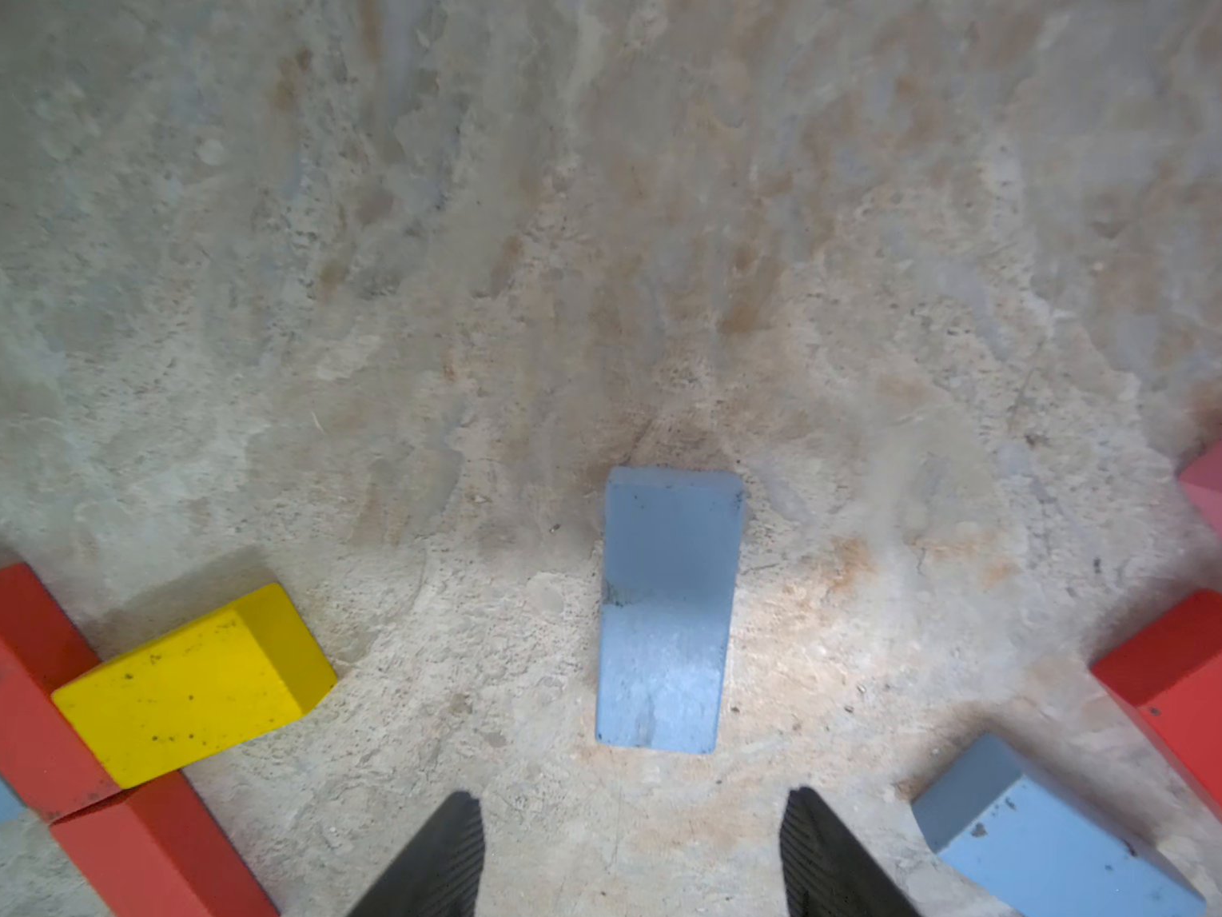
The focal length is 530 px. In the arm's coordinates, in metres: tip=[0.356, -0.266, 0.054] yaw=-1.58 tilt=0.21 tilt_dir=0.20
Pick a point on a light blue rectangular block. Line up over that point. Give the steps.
Light blue rectangular block: at (666, 613)
Going straight down, the gripper lands at: (640, 714)
Error right in the picture ≈ 0.006 m
Error up in the picture ≈ 0.023 m
Picture right, in the arm's axes = (cos(yaw), sin(yaw)) = (cos(-1.58), sin(-1.58)) = (-0.009, -1.000)
Picture up, in the arm's axes = (-sin(yaw), cos(yaw)) = (1.000, -0.009)
Move = error right · picture right + error up · picture up = 0.006 · (-0.009, -1.000) + 0.023 · (1.000, -0.009) = (0.023, -0.006) m
Target = tip + move = (0.356, -0.266) + (0.023, -0.006) = (0.379, -0.272) m
Distance to move = √(0.023² + (-0.006)²) = 0.024 m
Already lined up (within 0.02 m)? 0.024 ≥ 0.02, so no
